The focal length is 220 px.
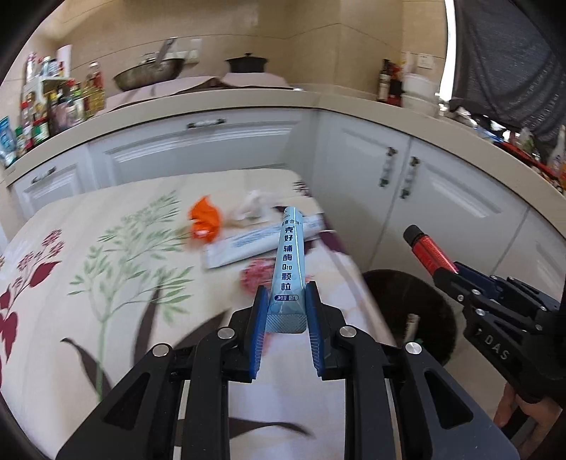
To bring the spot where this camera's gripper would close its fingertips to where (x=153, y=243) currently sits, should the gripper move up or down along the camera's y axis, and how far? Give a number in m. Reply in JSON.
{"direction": "up", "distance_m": 0.027}

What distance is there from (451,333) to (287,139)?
780mm

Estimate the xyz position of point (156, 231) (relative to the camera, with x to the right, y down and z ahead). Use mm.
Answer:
(-180, -9, 262)

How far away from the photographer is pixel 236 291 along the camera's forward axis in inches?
7.84

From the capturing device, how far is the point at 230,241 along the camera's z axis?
23.7 cm

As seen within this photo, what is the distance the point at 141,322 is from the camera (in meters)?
0.16

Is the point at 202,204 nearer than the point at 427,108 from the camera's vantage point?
Yes

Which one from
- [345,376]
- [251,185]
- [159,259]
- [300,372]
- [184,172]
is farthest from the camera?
[184,172]

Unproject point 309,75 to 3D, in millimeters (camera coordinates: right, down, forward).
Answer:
(114, -782, 831)

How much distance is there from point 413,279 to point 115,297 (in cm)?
57.2

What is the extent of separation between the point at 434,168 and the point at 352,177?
30.4 centimetres

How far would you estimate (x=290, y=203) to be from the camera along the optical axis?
0.34 metres

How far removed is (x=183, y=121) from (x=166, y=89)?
5.88 inches

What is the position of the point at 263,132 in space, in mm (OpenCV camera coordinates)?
(-79, -359, 677)

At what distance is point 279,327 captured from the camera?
0.373 feet

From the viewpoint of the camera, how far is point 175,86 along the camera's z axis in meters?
0.50

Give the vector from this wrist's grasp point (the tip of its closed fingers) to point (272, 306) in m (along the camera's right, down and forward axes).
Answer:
(-0.007, 0.004, -0.014)

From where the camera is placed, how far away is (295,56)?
85.9 centimetres

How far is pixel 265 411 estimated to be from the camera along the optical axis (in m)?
0.11

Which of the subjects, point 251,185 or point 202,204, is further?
point 251,185

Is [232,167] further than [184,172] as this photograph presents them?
Yes

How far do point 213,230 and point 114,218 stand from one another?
0.708ft

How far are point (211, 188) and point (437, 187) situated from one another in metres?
0.51

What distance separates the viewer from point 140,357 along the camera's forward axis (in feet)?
0.43

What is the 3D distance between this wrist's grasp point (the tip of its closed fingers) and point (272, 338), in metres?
0.06

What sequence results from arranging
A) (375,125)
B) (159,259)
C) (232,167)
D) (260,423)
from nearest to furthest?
(260,423) < (159,259) < (375,125) < (232,167)

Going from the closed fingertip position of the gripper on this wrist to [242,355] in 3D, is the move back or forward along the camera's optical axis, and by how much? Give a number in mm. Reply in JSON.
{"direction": "back", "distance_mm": 60}
